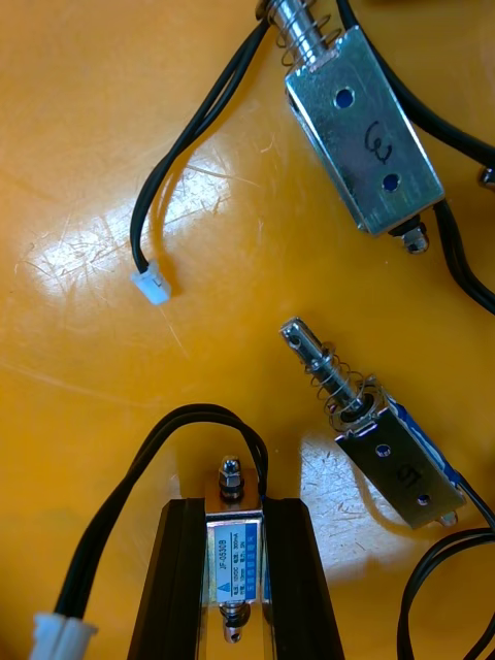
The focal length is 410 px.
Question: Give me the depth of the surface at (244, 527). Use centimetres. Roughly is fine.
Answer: 9 centimetres

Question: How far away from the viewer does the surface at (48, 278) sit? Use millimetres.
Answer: 93 millimetres

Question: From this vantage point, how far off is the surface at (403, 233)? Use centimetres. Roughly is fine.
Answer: 7 centimetres

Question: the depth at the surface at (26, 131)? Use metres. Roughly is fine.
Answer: 0.08 metres

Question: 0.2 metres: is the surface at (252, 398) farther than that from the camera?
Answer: nope

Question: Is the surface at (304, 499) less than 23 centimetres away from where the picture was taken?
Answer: yep

